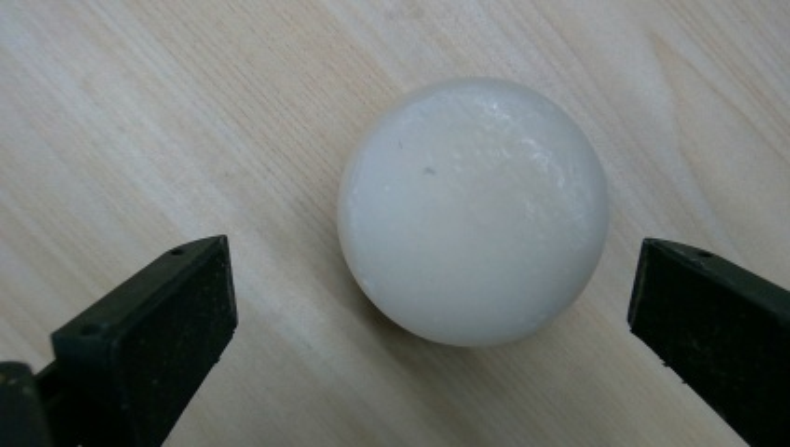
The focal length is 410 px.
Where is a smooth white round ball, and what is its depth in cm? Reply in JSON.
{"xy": [474, 211], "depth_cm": 9.1}
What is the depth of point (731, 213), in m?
0.132
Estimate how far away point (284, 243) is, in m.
0.133
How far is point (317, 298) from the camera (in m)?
0.134
